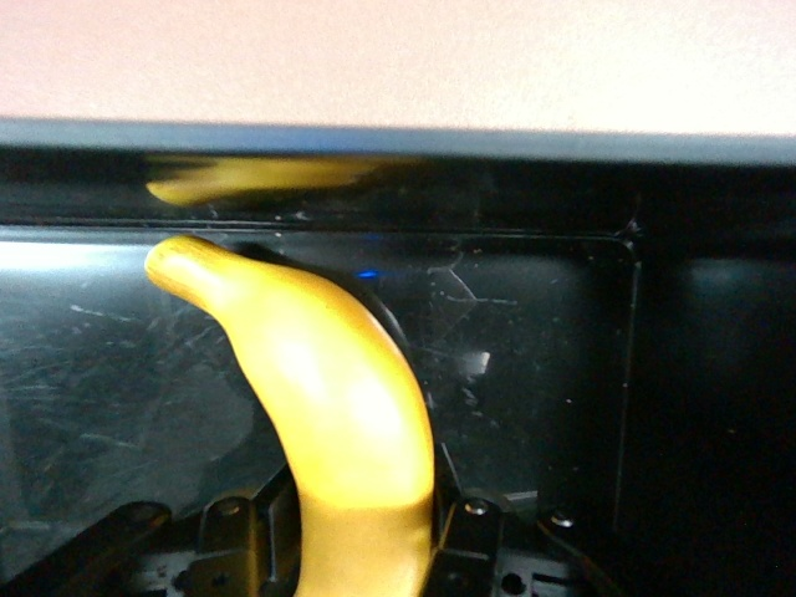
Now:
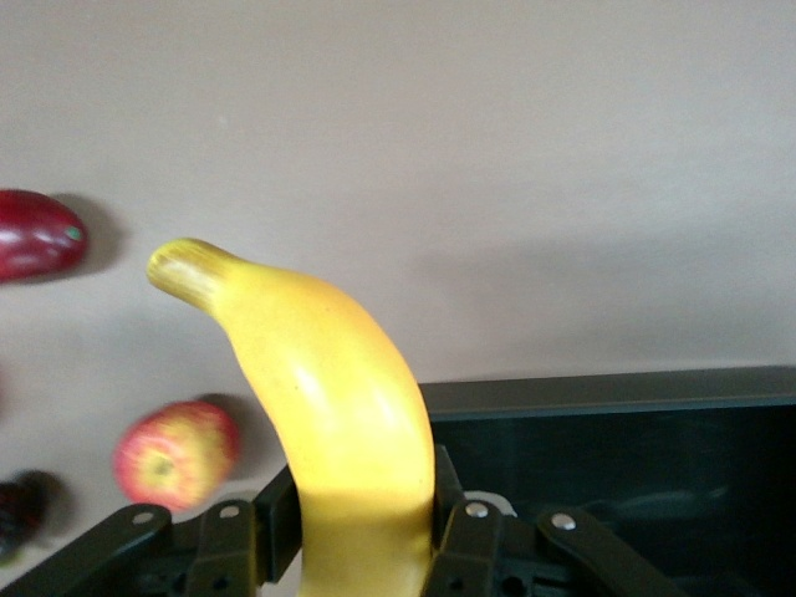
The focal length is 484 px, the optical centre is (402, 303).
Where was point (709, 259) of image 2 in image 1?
out of view
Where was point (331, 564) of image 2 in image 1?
moved
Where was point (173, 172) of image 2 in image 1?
out of view
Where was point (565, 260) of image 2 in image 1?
out of view
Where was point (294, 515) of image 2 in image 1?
on the gripper
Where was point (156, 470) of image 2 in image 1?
out of view
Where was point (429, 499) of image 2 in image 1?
moved
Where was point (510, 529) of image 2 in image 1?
on the gripper
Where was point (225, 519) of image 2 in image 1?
on the gripper
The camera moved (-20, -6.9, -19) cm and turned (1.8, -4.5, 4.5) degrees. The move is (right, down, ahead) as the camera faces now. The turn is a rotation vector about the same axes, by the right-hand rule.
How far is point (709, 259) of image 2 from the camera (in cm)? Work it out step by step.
Match in image 1: out of view, so can't triangulate
Depth: about 34.2 cm
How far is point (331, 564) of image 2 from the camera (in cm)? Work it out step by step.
Match in image 1: it moved, so can't triangulate
Depth: about 12.4 cm
